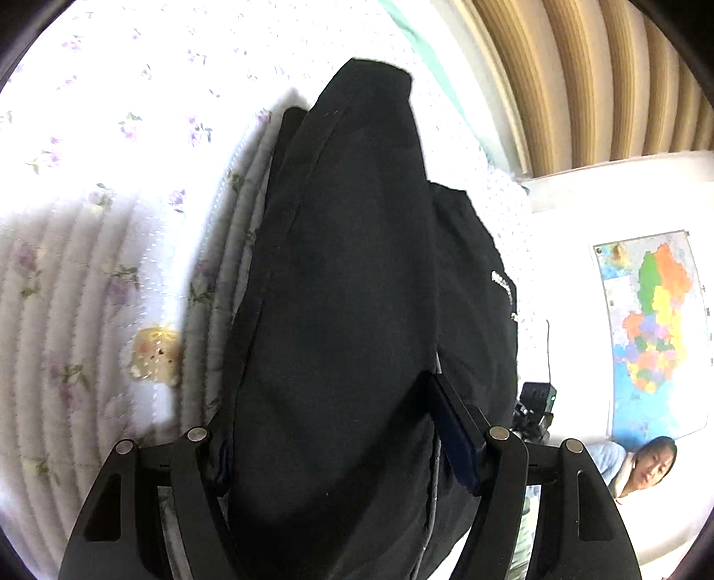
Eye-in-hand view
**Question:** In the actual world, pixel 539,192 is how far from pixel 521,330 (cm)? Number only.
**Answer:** 57.5

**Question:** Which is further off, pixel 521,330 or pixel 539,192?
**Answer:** pixel 539,192

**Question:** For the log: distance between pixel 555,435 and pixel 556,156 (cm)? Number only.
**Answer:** 107.9

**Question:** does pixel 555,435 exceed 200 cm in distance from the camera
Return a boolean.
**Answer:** false

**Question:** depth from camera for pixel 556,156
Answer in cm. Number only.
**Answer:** 67.0

